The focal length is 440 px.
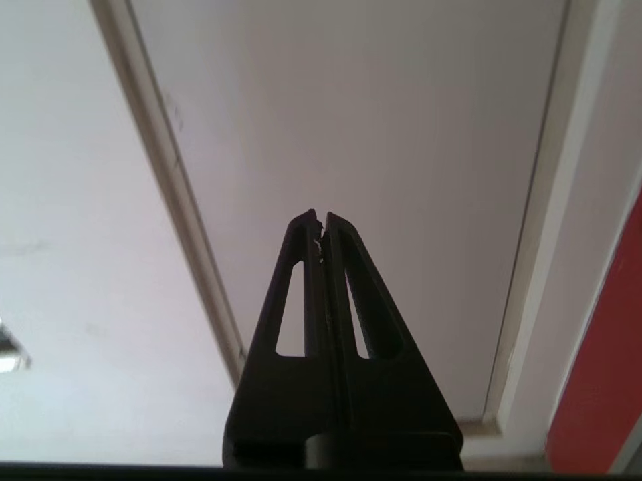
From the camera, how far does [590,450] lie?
123.6 cm

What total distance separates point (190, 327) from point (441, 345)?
2.290 feet

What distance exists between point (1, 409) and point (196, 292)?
979mm

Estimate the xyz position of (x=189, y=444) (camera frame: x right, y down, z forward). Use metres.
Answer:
(-0.464, 0.722, 1.481)

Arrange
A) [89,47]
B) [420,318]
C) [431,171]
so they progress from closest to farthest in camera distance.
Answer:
[89,47], [431,171], [420,318]

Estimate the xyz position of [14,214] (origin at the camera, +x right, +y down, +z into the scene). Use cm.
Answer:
(-70.1, -6.1, 93.0)

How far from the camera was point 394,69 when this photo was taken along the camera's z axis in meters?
0.783

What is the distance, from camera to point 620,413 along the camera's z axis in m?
1.078

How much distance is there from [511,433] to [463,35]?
1314mm

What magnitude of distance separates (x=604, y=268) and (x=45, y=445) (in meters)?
1.873

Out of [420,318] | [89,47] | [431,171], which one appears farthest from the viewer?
[420,318]

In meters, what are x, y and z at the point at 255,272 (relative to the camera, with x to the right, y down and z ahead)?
(-0.164, 0.080, 1.062)

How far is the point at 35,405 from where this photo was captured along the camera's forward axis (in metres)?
1.361

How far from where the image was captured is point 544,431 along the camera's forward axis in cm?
151.0

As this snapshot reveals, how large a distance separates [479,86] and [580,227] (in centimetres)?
39.6

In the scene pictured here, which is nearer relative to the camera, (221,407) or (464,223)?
(464,223)

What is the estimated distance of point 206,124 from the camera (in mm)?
830

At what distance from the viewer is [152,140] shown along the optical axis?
82.7 centimetres

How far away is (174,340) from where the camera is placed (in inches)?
45.39

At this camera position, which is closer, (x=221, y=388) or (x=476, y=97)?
(x=476, y=97)

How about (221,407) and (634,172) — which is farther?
(221,407)

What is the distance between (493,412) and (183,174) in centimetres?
128.5

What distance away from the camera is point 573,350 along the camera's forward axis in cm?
124.3
